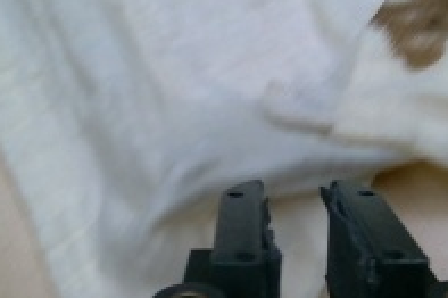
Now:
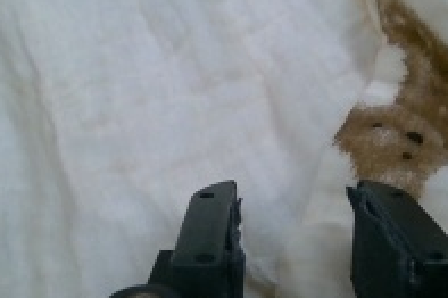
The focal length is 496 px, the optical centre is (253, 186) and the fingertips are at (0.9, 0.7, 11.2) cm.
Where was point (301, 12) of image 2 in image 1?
out of view
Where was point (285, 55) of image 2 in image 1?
out of view
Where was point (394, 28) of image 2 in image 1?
out of view
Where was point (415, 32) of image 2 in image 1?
out of view
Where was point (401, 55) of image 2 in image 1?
out of view
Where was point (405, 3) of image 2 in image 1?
out of view
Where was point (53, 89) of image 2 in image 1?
[134, 16]
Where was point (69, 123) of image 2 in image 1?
[150, 39]
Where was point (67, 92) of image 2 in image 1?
[146, 16]
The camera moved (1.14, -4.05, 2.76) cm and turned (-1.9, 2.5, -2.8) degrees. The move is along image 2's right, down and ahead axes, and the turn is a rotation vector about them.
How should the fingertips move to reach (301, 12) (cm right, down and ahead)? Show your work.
Match in image 1: out of view, so can't triangulate
Depth by eye ≈ 16.3 cm
Right of the camera = (x - centre x) × depth / focal length = (301 - 253) × 16.3 / 496 = 1.6 cm
Down from the camera = (y - centre y) × depth / focal length = (12 - 186) × 16.3 / 496 = -5.7 cm
From the fingertips = (right, down, depth) - fingertips = (1.6, -5.7, 16.3) - (0.9, 0.7, 11.2) = (0.7, -6.4, 5.1) cm
Between the fingers? no
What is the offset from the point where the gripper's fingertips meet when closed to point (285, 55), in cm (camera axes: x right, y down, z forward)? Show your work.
Match in image 1: out of view, so can't triangulate
Depth by eye ≈ 15.6 cm
Right of the camera = (x - centre x) × depth / focal length = (285 - 253) × 15.6 / 496 = 1.0 cm
Down from the camera = (y - centre y) × depth / focal length = (55 - 186) × 15.6 / 496 = -4.1 cm
From the fingertips = (right, down, depth) - fingertips = (1.0, -4.1, 15.6) - (0.9, 0.7, 11.2) = (0.1, -4.8, 4.4) cm
Between the fingers? no
